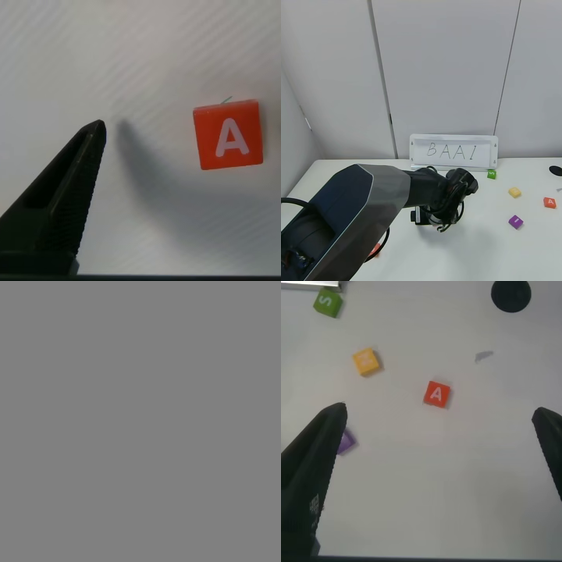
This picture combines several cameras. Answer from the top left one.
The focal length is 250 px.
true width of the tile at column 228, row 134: 3.0cm
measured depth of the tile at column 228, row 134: 11.7cm
